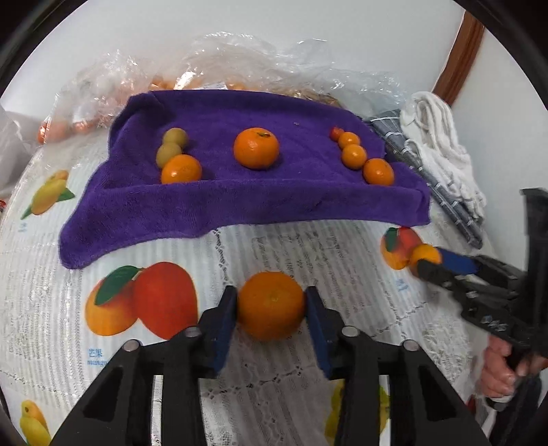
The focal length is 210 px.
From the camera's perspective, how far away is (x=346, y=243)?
6.84 inches

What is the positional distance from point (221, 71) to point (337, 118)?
20.4 cm

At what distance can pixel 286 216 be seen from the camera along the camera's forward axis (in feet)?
0.539

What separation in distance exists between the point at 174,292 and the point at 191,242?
0.038 m

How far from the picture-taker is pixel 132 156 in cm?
14.3

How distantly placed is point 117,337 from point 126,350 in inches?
2.06

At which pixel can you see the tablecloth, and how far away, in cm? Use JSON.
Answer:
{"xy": [308, 247], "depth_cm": 16.3}

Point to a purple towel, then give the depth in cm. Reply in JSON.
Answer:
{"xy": [239, 202], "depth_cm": 14.1}

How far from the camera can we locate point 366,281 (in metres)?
0.157

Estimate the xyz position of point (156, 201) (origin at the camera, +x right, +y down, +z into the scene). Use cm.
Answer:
(-7.2, -2.3, 11.8)

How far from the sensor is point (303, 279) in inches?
5.76

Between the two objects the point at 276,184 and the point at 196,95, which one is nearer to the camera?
the point at 276,184

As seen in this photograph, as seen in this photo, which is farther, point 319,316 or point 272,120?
point 272,120

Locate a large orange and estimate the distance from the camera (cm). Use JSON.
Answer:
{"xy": [256, 148], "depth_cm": 17.1}

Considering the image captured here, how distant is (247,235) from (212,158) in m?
0.092

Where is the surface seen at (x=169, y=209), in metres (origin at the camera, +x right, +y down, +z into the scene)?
(-0.065, -0.018, 0.125)

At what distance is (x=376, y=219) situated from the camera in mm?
200

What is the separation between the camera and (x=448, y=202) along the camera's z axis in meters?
0.260

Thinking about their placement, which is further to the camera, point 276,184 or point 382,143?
point 382,143

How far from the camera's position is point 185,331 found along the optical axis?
75mm
